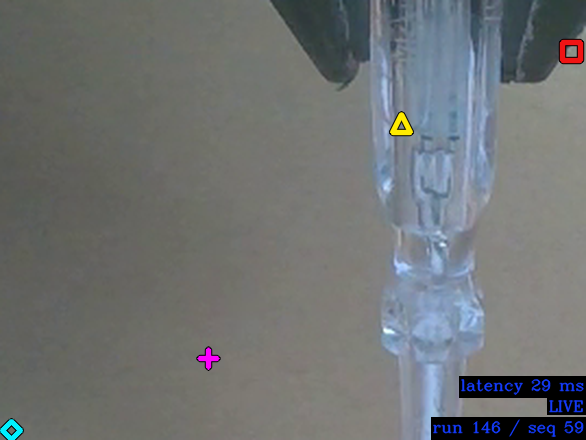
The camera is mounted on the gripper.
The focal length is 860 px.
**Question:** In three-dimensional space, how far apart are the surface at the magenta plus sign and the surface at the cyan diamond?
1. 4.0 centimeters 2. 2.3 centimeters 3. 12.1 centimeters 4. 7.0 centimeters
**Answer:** 1.

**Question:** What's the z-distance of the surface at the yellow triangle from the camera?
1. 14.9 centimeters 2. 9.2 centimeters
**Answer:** 2.

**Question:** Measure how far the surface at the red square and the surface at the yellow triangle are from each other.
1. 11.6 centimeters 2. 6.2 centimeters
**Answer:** 1.

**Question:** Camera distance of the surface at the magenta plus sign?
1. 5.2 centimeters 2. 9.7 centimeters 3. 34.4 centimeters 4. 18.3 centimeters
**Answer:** 4.

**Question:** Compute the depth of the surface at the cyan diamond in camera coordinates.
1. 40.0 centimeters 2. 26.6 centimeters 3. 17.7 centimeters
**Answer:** 3.

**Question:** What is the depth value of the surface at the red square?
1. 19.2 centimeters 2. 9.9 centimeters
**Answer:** 1.

